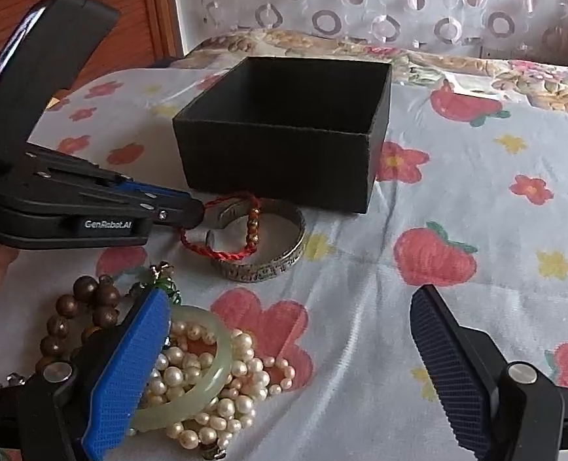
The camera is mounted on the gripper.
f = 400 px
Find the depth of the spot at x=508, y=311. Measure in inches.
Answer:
7.1
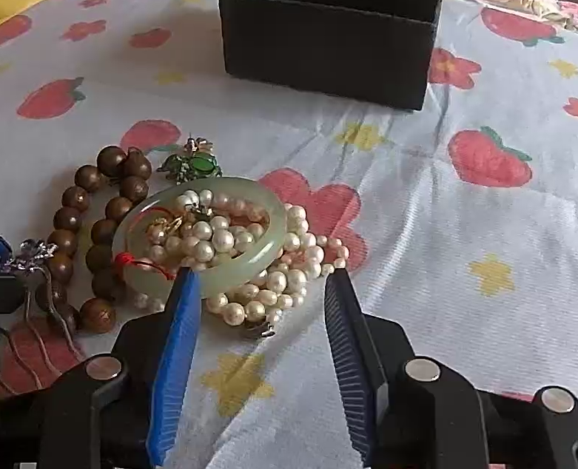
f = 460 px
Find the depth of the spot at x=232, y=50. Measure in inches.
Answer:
10.3
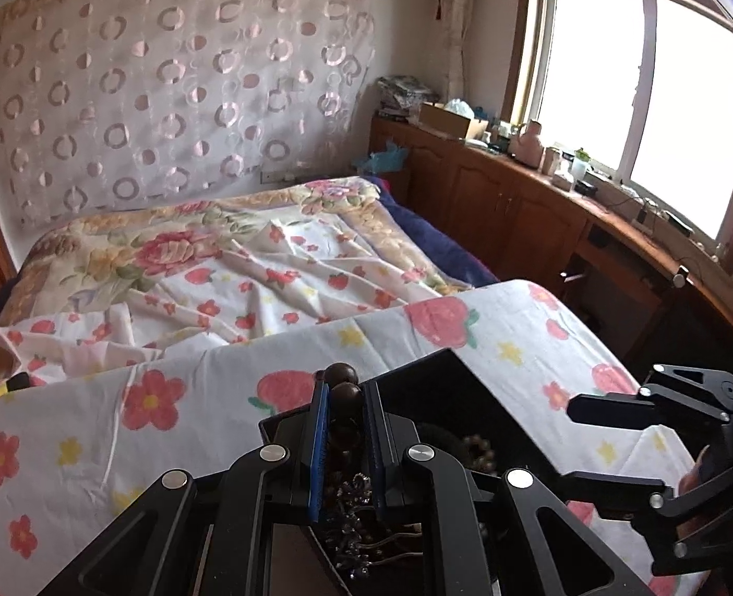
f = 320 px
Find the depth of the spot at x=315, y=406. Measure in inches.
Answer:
3.9
